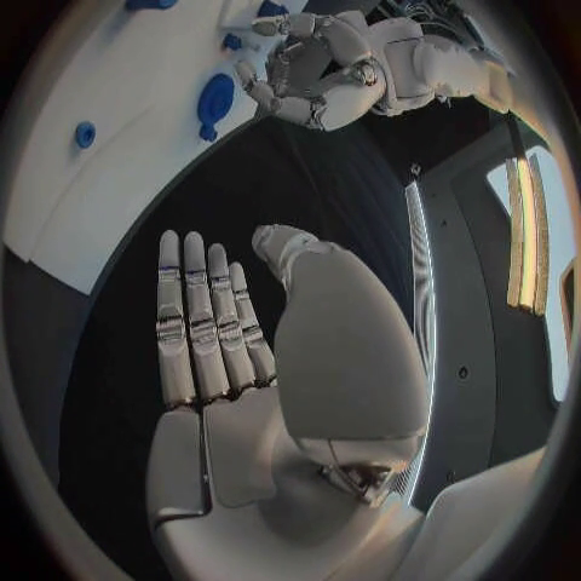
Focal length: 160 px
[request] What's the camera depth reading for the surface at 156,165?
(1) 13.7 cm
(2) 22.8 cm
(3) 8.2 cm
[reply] (1) 13.7 cm
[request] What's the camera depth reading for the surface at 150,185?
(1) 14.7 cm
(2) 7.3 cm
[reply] (1) 14.7 cm
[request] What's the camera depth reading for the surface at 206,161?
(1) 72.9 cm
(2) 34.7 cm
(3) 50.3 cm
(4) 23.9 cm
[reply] (4) 23.9 cm
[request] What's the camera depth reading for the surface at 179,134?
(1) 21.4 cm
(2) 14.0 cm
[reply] (2) 14.0 cm
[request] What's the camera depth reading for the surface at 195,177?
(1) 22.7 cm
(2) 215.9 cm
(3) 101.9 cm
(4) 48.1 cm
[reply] (1) 22.7 cm
